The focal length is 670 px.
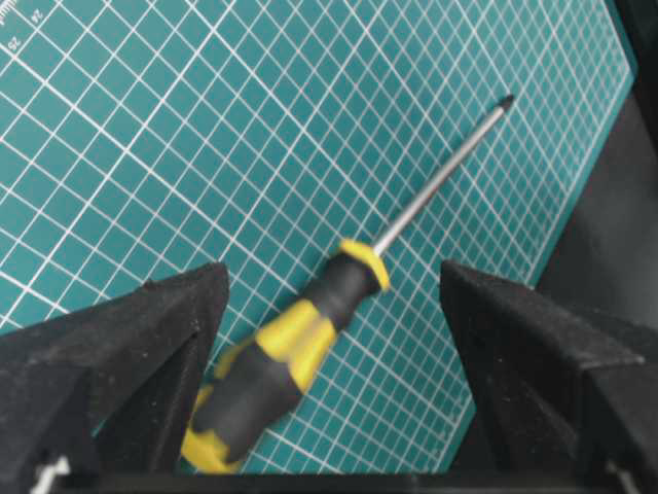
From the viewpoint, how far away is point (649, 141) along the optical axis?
0.45 m

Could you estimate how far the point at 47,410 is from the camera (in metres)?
0.07

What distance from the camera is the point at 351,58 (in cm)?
25.0

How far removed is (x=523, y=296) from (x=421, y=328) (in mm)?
196

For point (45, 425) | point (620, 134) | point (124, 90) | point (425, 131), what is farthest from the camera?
point (620, 134)

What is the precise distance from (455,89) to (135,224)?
16.3 centimetres

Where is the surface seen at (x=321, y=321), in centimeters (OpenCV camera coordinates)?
(-0.1, 2.2, 23.1)

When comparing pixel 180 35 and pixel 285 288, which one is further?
pixel 285 288

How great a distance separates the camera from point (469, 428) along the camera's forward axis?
354 mm

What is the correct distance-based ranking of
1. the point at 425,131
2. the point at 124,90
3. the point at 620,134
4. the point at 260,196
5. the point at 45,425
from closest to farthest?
1. the point at 45,425
2. the point at 124,90
3. the point at 260,196
4. the point at 425,131
5. the point at 620,134

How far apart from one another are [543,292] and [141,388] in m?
0.31

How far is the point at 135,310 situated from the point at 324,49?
0.531 feet

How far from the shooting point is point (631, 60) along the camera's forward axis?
1.365 feet

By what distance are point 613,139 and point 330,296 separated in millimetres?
267

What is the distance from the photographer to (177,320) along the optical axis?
0.11 m

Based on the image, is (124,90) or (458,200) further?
(458,200)

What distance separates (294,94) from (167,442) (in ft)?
0.50

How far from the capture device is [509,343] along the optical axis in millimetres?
104

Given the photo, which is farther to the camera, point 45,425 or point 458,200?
point 458,200

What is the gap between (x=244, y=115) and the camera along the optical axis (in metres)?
0.22

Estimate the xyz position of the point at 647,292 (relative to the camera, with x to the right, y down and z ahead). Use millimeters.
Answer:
(237, 26, 491)

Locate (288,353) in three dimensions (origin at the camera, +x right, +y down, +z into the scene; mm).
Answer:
(-12, 31, 218)

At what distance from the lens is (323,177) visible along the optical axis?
0.823ft
